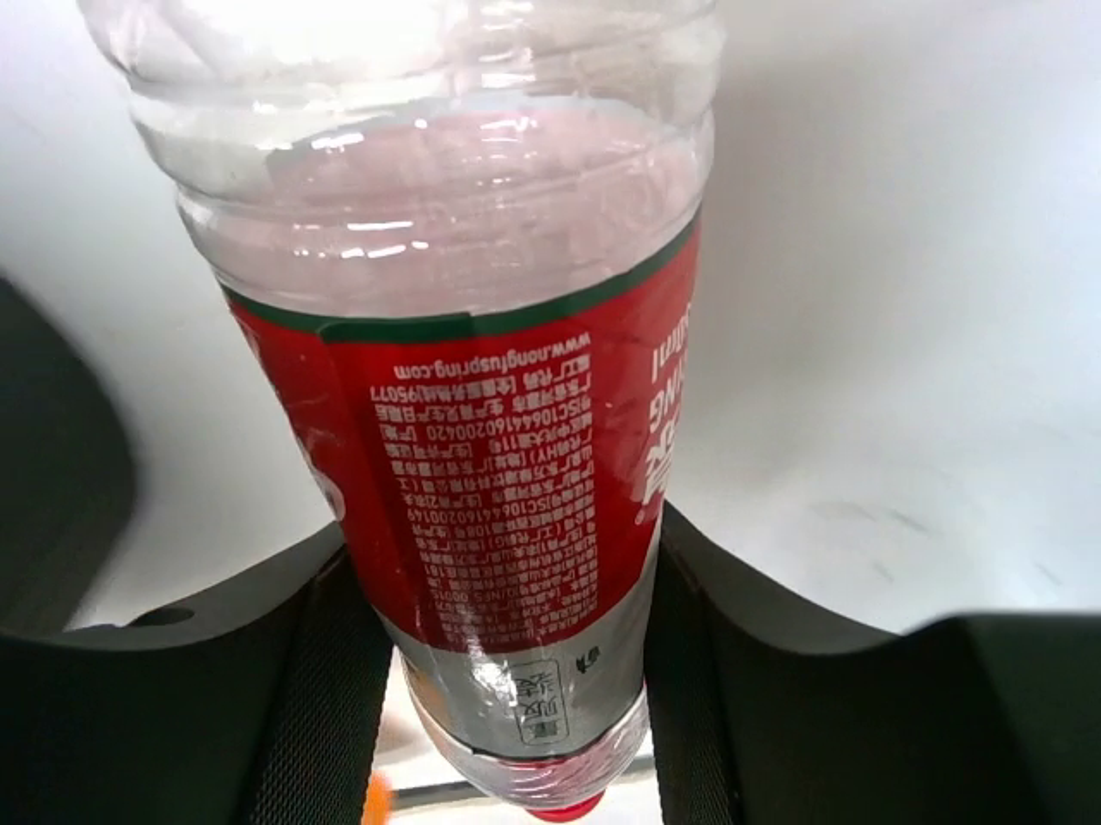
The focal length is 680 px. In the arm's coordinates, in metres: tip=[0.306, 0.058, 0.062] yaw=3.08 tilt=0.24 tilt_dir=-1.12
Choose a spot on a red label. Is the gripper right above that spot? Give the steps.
Red label: pixel (501, 482)
Where the gripper would land: (522, 497)
Offset right in the image ≈ 0.006 m, after correcting for the viewing angle (in raw pixels, the point is left of the landing spot)
Offset up in the image ≈ 0.051 m
Image right, in the arm's axes = (cos(yaw), sin(yaw)) = (cos(3.08), sin(3.08)) = (-0.998, 0.062)
Image up, in the arm's axes = (-sin(yaw), cos(yaw)) = (-0.062, -0.998)
Move = offset right × image right + offset up × image up = 0.006 × (-0.998, 0.062) + 0.051 × (-0.062, -0.998) = (-0.009, -0.051) m
Goal = tip + move = (0.306, 0.058) + (-0.009, -0.051) = (0.297, 0.007) m
Length of the move = √((-0.009)² + (-0.051)²) = 0.052 m
Lined up (within 0.02 m)? 0.052 ≥ 0.02, so no
